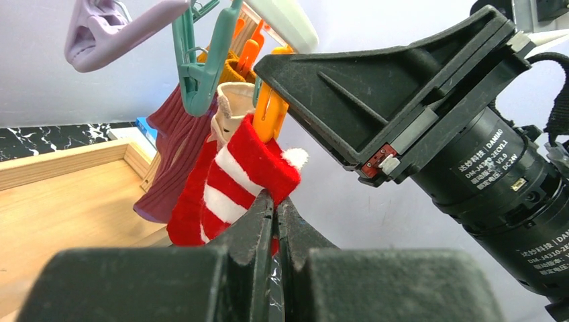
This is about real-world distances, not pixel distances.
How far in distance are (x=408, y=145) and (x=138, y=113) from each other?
743mm

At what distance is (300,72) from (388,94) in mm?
48

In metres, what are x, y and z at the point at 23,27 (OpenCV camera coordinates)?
(-0.413, -0.219, 0.462)

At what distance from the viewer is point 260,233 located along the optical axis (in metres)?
0.090

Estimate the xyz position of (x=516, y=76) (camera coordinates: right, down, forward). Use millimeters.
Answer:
(109, -40, 132)

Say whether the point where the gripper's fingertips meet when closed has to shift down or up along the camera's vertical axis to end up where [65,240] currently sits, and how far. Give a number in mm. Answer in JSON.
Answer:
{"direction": "down", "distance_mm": 100}

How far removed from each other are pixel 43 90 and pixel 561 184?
726 mm

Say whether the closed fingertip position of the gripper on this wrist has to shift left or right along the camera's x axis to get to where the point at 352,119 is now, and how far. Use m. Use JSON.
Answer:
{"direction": "right", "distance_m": 0.041}

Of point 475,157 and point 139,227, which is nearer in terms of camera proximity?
point 475,157

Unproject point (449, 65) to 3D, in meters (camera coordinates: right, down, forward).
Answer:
(0.079, -0.046, 0.133)

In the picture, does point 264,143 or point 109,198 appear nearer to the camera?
point 264,143

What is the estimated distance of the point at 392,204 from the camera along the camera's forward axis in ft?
2.057

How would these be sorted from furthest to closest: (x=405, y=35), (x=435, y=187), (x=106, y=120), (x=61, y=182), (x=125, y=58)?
1. (x=106, y=120)
2. (x=125, y=58)
3. (x=405, y=35)
4. (x=61, y=182)
5. (x=435, y=187)

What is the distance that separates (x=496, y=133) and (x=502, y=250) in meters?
0.066

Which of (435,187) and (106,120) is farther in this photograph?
(106,120)

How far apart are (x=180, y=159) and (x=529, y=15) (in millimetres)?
372

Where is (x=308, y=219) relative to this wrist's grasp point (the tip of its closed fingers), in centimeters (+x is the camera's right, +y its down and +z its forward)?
(7.9, 12.7, 60.1)

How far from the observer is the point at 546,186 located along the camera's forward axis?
5.65 inches

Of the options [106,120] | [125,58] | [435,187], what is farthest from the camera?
[106,120]

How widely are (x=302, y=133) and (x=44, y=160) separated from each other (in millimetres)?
514

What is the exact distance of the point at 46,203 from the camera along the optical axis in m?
0.464

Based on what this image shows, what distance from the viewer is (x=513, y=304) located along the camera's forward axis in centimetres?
54.4

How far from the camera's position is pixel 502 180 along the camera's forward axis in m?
0.142

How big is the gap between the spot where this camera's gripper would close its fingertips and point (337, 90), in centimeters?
6.6

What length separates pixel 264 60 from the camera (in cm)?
16.1

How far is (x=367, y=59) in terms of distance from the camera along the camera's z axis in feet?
0.499

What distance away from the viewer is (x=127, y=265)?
33 mm
